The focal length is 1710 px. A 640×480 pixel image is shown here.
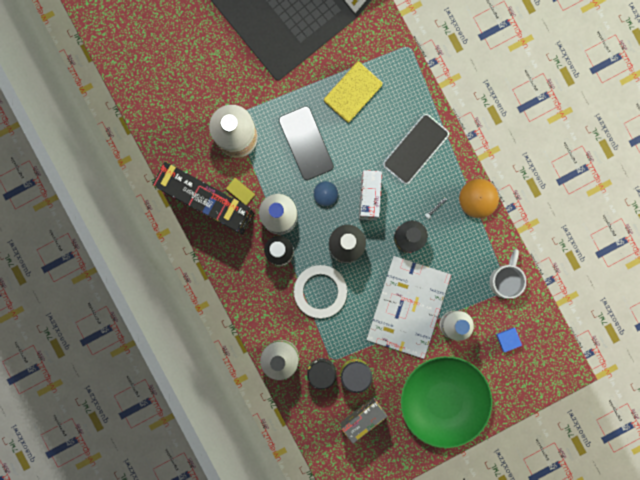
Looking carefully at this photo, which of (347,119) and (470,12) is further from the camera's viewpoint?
(470,12)

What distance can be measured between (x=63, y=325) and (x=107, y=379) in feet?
0.610

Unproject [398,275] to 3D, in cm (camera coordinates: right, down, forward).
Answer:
(16.7, 7.6, 364.3)

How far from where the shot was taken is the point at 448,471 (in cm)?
454.7

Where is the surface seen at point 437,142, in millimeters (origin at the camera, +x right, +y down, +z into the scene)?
(251, -208, 3653)

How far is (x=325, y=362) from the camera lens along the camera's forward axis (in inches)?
139.04

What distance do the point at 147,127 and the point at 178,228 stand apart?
3.045 feet

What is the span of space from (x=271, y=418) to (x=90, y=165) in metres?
1.084

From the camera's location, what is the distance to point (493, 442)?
14.926 ft

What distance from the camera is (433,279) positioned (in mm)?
3643

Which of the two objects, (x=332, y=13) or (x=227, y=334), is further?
(x=227, y=334)

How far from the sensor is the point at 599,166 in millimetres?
4572

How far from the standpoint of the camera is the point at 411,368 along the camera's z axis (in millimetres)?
3647

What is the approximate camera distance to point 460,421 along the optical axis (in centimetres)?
363.8

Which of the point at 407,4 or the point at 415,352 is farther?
the point at 407,4

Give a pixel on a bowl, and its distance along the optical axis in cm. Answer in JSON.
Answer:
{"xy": [446, 402], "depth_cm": 364.1}

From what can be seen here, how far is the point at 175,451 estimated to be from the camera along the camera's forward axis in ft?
14.924

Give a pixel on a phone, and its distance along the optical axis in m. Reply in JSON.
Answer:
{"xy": [306, 143], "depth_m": 3.653}

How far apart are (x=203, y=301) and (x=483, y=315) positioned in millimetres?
1124
